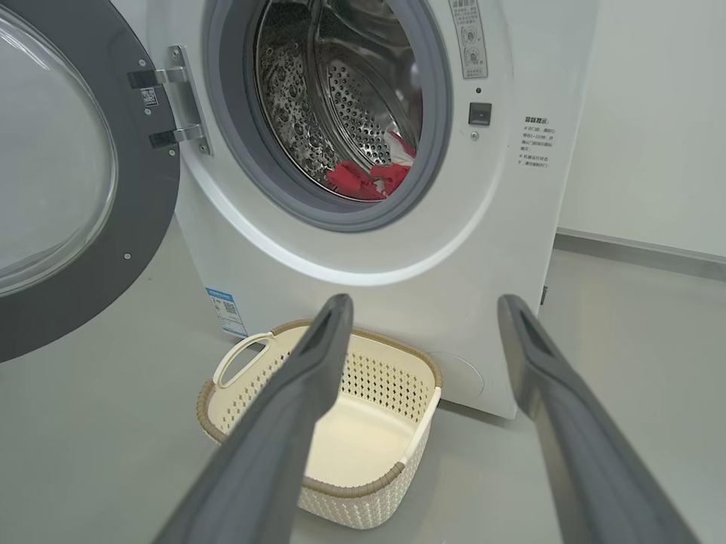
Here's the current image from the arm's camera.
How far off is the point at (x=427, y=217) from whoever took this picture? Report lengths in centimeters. ~44 cm
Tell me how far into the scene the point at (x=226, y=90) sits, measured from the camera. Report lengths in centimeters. ~50 cm
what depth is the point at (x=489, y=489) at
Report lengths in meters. ~0.46 m
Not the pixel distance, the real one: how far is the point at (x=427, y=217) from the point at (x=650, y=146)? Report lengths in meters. ~0.66 m
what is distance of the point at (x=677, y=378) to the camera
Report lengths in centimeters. ~58 cm
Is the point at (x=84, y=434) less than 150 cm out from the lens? yes
